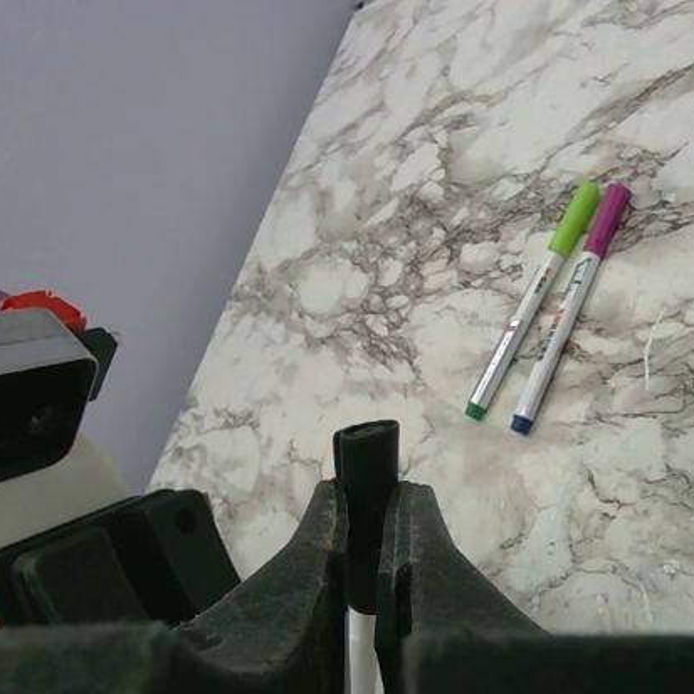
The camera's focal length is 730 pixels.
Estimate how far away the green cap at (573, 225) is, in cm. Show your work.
Real size: about 4.2 cm
Opposite edges: (559, 254), (594, 184)
Size in pixels = sqrt((594 - 559)^2 + (254 - 184)^2) = 78 px
Depth = focal length * real size / size in pixels = 730 * 4.2 / 78 = 39.3 cm
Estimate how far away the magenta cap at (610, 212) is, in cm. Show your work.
Real size: about 3.9 cm
Opposite edges: (594, 253), (622, 185)
Size in pixels = sqrt((622 - 594)^2 + (253 - 185)^2) = 74 px
Depth = focal length * real size / size in pixels = 730 * 3.9 / 74 = 38.5 cm
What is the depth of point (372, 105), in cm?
67.8
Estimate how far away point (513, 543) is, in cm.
35.0
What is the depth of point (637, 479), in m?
0.312
